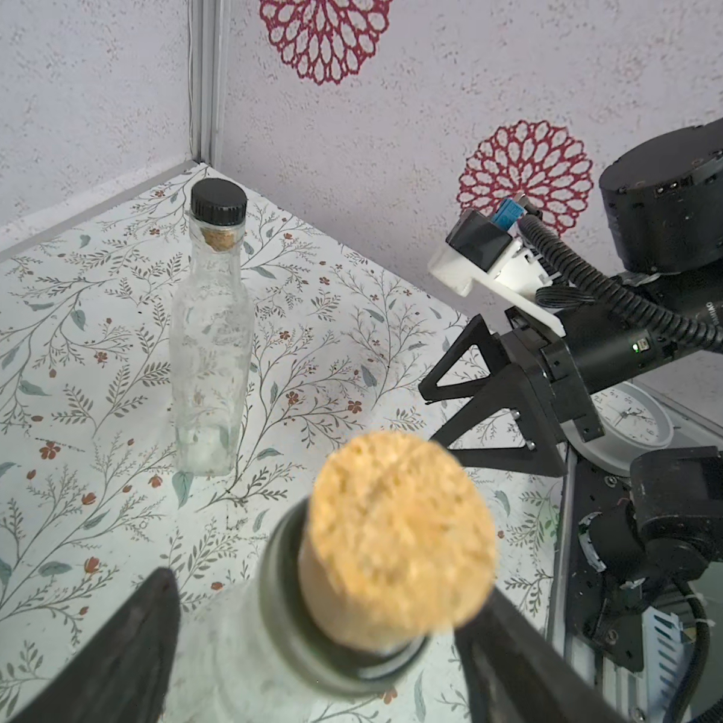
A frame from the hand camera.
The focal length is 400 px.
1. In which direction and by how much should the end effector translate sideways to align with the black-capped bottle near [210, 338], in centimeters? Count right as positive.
-7.1
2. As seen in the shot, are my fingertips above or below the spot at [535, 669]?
above
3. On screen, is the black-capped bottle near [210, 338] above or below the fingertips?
above
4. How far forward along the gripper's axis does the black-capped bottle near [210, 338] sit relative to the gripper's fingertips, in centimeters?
17.0
